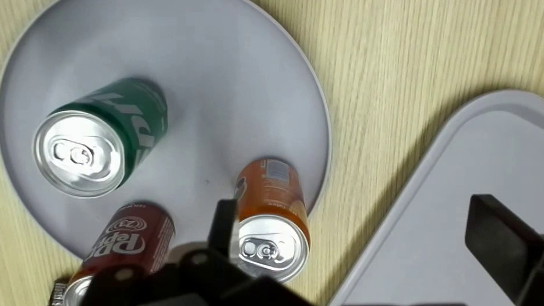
**between the spot at pixel (299, 226) and the spot at pixel (201, 76) which is further from camera
Format: JSON**
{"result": "spot at pixel (201, 76)"}

**Camera-to-spot at pixel (363, 111) range? Give it in centimetres. No need to be exact. Format: JSON**
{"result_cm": 36}

**What's the difference between how far the spot at pixel (537, 180) is and how far the spot at pixel (190, 17) is from the camera? Give it in centimetres. No need to be exact. Format: JSON**
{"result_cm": 5}

**Guess how far the spot at pixel (260, 169) is from the lens. Give it in centimetres. No need to be exact. Format: JSON**
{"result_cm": 34}

**Find the distance between the spot at pixel (537, 180) and the spot at pixel (299, 226). Give it in centimetres. No need to be exact. Format: JSON**
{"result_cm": 24}

**What's the straight distance from the spot at pixel (201, 76) over to the spot at pixel (217, 94)? Give it in centimetres. No need to be exact. Format: JSON**
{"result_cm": 2}

**what is distance of the spot at pixel (217, 94) to the camera
Give it in centimetres. No need to be exact. Format: JSON**
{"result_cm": 35}

